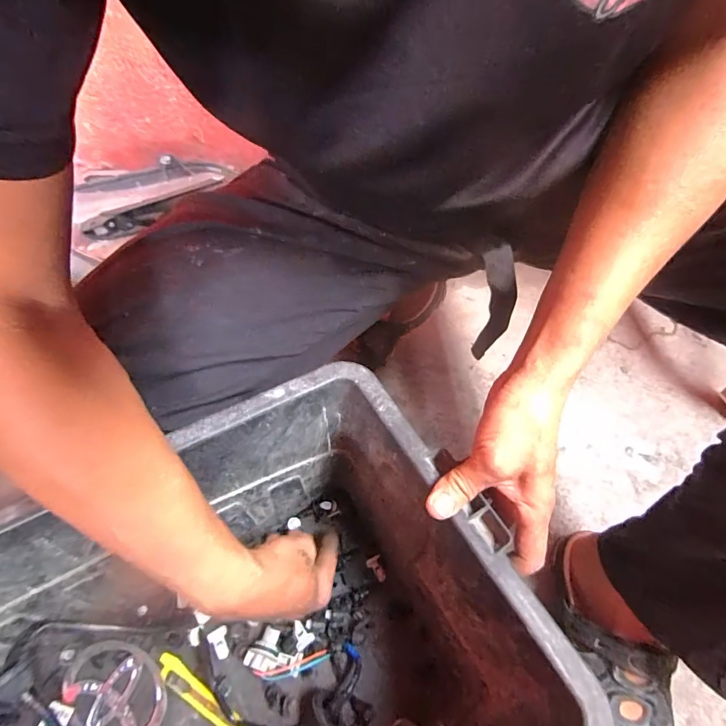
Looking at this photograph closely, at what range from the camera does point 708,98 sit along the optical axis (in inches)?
8.94

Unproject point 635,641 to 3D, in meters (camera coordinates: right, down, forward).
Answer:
(0.267, 0.273, 0.371)

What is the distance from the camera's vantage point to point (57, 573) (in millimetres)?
329

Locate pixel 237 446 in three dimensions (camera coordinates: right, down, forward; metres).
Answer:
(-0.107, 0.072, 0.345)

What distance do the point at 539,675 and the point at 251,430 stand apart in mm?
271

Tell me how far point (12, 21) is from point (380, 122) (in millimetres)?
150

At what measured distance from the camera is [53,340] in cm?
22.3

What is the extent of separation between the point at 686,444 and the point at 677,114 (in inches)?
21.16

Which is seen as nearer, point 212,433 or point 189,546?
point 189,546

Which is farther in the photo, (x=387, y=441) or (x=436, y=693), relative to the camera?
(x=436, y=693)

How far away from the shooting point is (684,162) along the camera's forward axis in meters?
0.24

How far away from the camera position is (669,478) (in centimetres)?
55.6

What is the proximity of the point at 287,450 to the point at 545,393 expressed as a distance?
24.4 cm

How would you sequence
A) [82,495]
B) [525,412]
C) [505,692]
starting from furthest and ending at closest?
[505,692] > [525,412] > [82,495]

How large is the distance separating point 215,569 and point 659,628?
1.265 ft

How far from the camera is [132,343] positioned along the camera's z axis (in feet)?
1.00

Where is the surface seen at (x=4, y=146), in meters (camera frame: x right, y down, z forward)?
(-0.141, -0.085, 0.167)

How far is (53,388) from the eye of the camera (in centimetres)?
21.5

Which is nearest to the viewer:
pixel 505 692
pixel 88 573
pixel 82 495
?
pixel 82 495

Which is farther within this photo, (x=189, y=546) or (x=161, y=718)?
(x=161, y=718)

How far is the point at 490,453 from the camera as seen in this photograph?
0.883ft

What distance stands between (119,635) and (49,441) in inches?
12.32

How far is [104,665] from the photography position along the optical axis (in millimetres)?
398
